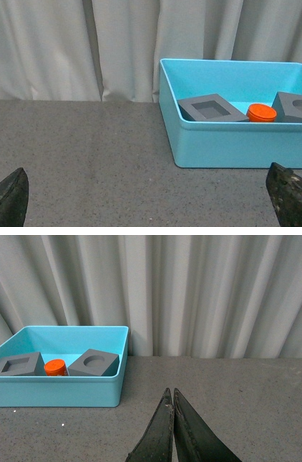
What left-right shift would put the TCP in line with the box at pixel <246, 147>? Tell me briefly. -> Probably 196 millimeters to the right.
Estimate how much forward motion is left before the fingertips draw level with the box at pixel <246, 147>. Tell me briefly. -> Something like 292 millimeters.
